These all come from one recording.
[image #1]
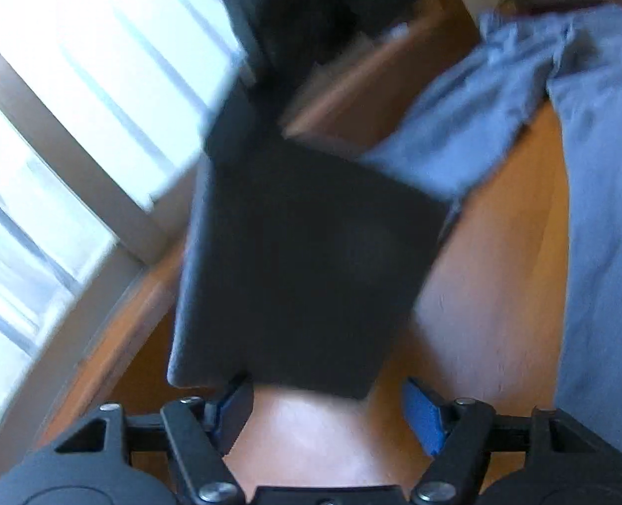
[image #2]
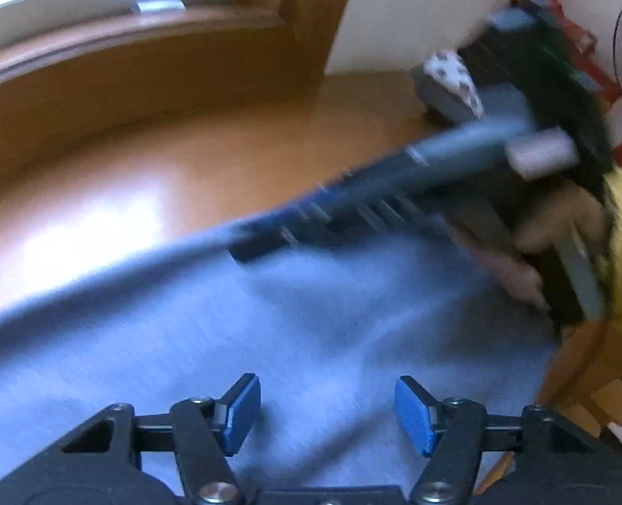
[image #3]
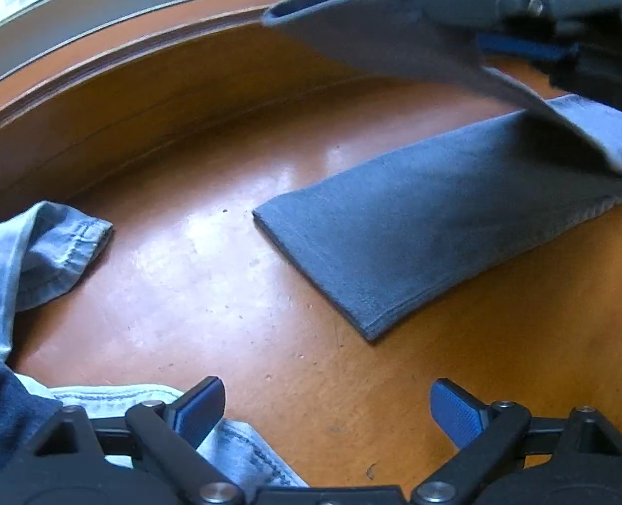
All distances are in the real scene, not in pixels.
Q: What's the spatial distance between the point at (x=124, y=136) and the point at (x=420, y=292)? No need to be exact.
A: 8 inches.
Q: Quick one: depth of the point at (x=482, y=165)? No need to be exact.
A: 10 inches.
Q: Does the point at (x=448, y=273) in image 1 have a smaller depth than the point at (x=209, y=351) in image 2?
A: No.
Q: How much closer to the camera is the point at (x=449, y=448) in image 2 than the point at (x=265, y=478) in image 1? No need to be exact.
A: 5 inches.
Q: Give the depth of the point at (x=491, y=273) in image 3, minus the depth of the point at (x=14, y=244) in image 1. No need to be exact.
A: -5 inches.
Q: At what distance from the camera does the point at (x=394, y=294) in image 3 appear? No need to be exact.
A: 7 inches.
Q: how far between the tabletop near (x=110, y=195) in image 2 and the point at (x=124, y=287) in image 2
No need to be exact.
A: 3 inches.
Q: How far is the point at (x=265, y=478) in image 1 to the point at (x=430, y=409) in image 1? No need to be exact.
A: 5 inches.
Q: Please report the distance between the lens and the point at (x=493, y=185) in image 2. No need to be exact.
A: 5 inches.
